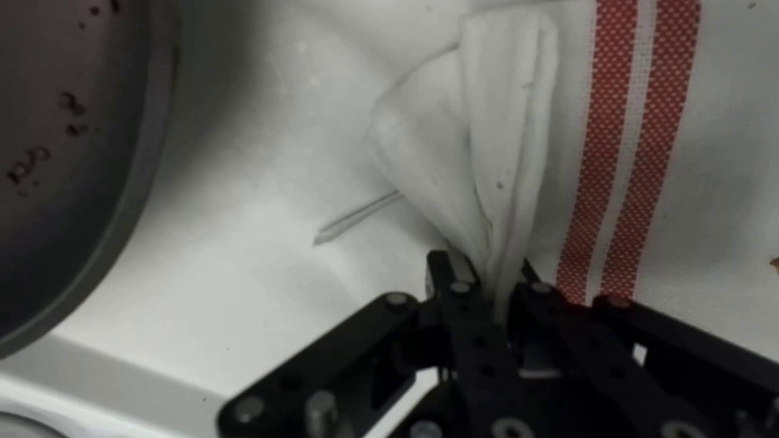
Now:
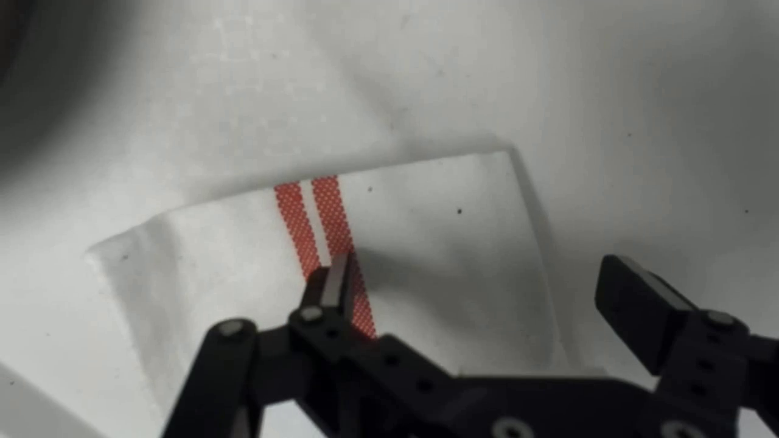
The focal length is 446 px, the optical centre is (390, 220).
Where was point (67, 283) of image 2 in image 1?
[239, 299]
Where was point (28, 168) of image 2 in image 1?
[177, 198]
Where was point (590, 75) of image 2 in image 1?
out of view
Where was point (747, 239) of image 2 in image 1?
out of view
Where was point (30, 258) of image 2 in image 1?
[197, 284]
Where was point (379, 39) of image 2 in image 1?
out of view
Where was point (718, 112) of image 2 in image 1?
out of view
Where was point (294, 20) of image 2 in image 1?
out of view
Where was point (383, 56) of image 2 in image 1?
out of view
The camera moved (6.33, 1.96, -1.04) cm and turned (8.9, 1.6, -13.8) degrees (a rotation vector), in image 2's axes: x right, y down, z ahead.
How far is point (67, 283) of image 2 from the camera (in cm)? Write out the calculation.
Same point in image 1: (239, 299)
Lens distortion: small
Corrected for the turn = (239, 299) rotated by (-8.9, -1.6, 13.8) degrees = (196, 331)
Shift in x = 196 - 67 = 129 px
Pixels from centre = 196 - 390 = -194 px
Depth = (focal length * move right - pixels from centre * move ahead) / shift = (446 * 6.33 - (-194) * (-1.04)) / 129 = (2823.18 - 201.76) / 129 = 2621.42 / 129 = 20.3 cm
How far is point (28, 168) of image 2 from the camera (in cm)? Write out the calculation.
Same point in image 1: (177, 198)
Lens distortion: small
Corrected for the turn = (177, 198) rotated by (-8.9, -1.6, 13.8) degrees = (166, 215)
Shift in x = 166 - 28 = 138 px
Pixels from centre = 166 - 390 = -224 px
Depth = (focal length * move right - pixels from centre * move ahead) / shift = (446 * 6.33 - (-224) * (-1.04)) / 138 = (2823.18 - 232.96) / 138 = 2590.22 / 138 = 18.8 cm
